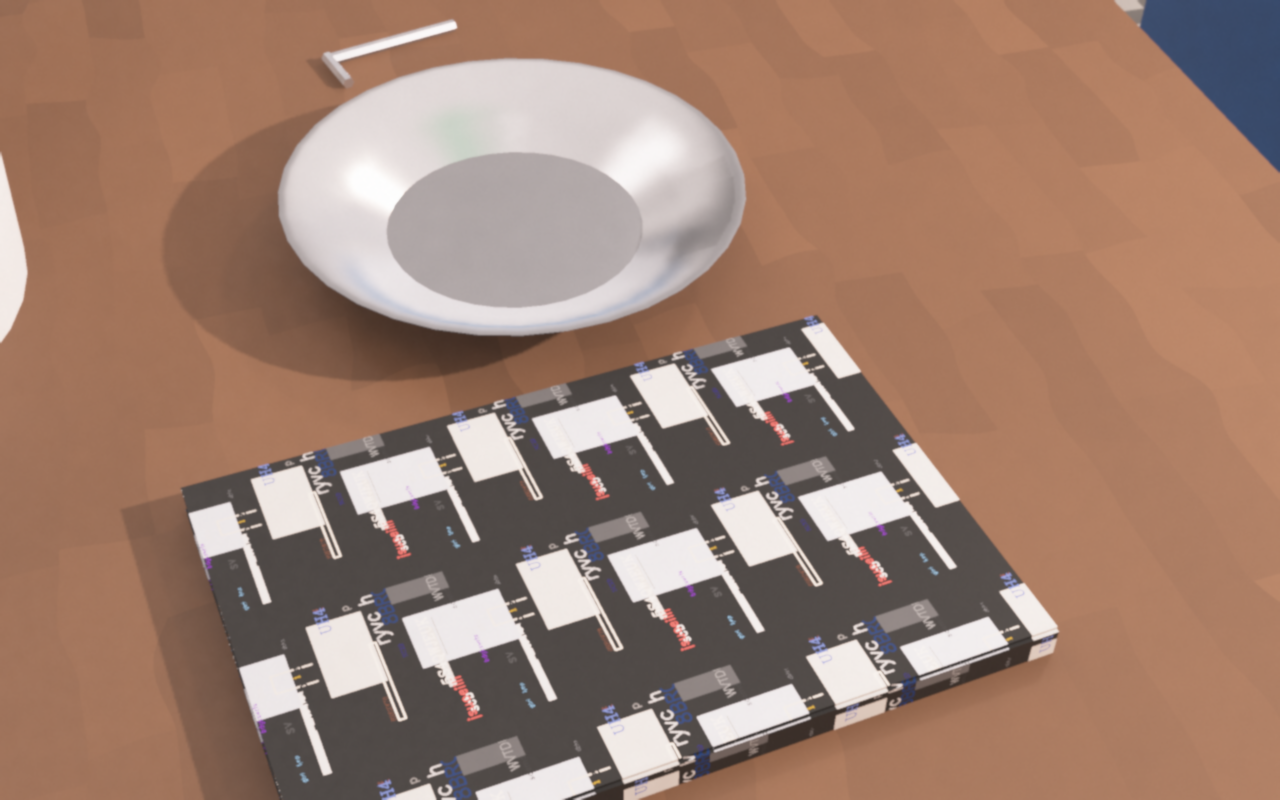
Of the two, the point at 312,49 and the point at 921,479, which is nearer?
the point at 921,479

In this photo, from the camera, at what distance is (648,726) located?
43.7 centimetres

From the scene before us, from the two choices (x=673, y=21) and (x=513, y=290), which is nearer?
(x=513, y=290)

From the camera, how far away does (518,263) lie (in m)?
0.582

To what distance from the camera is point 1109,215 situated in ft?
2.015

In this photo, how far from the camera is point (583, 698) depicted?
443 mm

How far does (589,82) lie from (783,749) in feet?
0.937

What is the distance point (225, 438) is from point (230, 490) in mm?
34

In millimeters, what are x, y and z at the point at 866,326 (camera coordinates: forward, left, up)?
(567, -74, 24)

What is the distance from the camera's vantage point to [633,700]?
443 millimetres

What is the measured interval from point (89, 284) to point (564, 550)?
20.4 cm

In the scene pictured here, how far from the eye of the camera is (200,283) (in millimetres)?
577

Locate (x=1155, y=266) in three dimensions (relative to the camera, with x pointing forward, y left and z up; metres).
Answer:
(0.594, -0.176, 0.046)

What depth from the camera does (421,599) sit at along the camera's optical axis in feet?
1.530

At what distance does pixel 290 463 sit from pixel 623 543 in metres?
0.101

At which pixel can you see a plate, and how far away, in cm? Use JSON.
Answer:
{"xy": [511, 197], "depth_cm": 60.9}

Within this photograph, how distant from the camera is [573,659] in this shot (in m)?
0.452

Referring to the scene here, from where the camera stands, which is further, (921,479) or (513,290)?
(513,290)
